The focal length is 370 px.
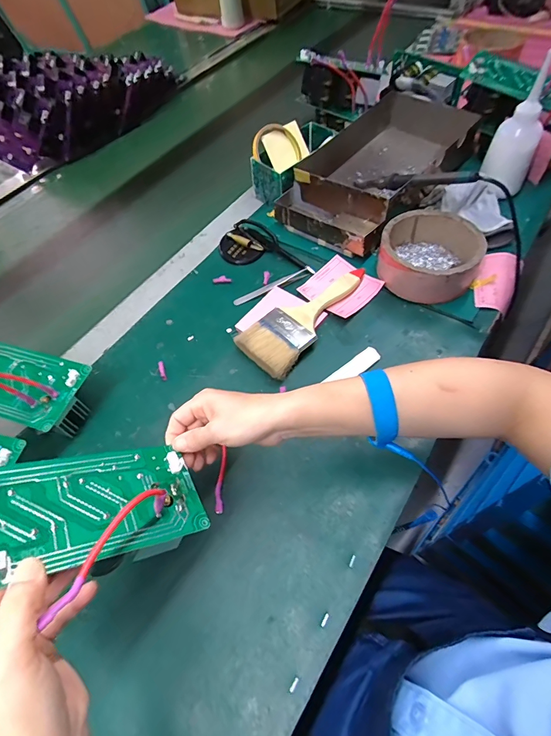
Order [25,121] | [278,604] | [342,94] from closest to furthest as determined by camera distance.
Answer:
[278,604] → [342,94] → [25,121]

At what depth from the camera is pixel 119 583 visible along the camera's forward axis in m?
0.340

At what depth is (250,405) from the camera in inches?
11.82

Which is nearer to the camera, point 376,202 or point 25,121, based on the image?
point 376,202

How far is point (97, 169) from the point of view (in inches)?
29.40

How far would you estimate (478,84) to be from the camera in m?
0.573

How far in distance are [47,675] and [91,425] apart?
27.8 centimetres

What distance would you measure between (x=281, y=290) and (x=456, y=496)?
2.700ft

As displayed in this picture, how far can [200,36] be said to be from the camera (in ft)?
3.497

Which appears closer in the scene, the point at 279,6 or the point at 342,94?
the point at 342,94

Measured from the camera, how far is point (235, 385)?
0.445 m

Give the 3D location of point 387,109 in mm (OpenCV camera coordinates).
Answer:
(193, -445, 645)

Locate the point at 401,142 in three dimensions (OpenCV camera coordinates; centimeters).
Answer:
(22.2, -39.7, 65.9)

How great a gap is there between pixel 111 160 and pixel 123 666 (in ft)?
2.743

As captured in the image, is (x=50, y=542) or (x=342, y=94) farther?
(x=342, y=94)

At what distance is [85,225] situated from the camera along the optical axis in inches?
25.71

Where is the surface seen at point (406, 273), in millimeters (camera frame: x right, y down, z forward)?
(159, -114, 453)

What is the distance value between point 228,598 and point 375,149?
70.3cm

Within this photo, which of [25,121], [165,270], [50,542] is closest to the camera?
[50,542]

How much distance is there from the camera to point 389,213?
50.3 centimetres

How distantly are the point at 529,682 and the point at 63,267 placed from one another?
0.724 metres

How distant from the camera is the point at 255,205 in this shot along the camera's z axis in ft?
2.013

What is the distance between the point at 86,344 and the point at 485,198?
1.978ft
